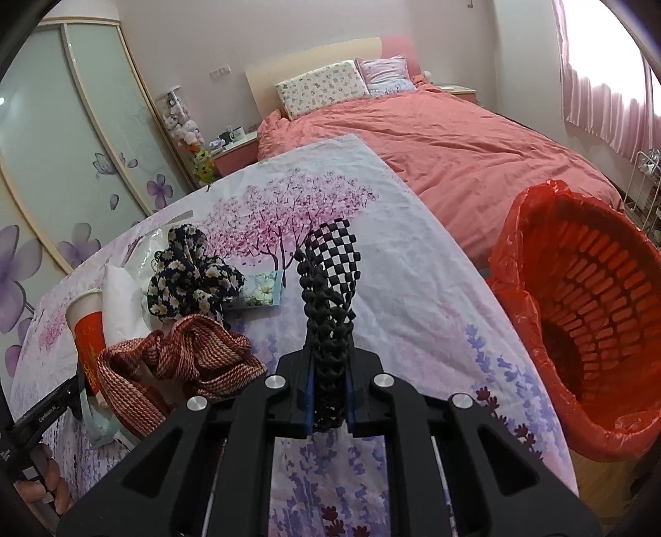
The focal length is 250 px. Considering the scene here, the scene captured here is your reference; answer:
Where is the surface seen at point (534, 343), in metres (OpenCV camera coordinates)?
(0.127, 0.046, 0.116)

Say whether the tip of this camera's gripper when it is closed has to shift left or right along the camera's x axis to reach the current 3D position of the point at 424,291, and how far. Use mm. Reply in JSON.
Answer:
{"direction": "right", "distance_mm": 60}

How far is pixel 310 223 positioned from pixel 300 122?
1.58 meters

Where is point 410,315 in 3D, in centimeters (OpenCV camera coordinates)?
(4.9, 2.9, 15.0)

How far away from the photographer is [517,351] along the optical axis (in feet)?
0.37

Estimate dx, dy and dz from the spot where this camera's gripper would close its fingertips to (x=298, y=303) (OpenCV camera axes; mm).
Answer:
(-24, -12, 51)

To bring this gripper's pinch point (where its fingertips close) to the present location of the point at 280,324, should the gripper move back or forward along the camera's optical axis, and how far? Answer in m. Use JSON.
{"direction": "forward", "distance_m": 0.043}

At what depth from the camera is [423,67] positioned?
1743 millimetres

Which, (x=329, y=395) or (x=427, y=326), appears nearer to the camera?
(x=329, y=395)

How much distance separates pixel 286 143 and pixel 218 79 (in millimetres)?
1173

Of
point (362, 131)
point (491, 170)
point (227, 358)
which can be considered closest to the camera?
point (227, 358)

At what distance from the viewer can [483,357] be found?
0.12 metres

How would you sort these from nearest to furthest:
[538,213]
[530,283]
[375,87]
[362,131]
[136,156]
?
[538,213], [530,283], [362,131], [136,156], [375,87]

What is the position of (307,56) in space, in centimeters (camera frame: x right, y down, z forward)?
(-19.0, -171.7, 152.5)

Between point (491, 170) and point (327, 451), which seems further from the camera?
point (491, 170)

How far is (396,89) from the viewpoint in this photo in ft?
5.25

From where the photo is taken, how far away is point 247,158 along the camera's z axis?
1.76 m

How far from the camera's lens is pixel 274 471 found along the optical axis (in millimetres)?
104

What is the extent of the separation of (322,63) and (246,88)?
66.7 centimetres

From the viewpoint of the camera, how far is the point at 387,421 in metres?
0.07

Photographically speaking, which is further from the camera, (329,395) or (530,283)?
(530,283)

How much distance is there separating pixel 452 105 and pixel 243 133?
1593 mm

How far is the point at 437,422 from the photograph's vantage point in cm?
6.3

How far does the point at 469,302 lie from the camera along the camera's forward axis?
143 mm

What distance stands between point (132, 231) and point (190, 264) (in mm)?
423

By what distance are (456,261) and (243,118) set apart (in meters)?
2.29

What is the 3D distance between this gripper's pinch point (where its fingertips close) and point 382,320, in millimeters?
40
